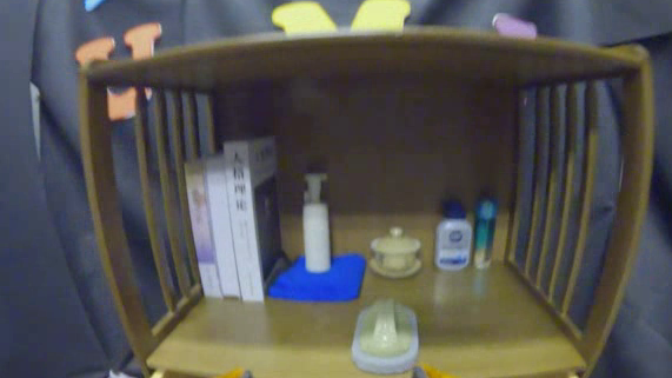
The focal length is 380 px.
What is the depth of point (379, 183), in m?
0.650
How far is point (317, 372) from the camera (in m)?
0.393
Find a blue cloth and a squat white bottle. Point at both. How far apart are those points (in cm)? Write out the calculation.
Blue cloth: pixel (300, 286), depth ~ 58.1 cm
Squat white bottle: pixel (452, 233), depth ~ 62.5 cm
Offset in the image plane ~ 26.9 cm
Depth offset = 62.5 - 58.1 = 4.4 cm
Total distance = sqrt(offset in the image plane**2 + depth offset**2) = sqrt(26.9**2 + 4.4**2) = 27.3 cm
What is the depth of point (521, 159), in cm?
58.0
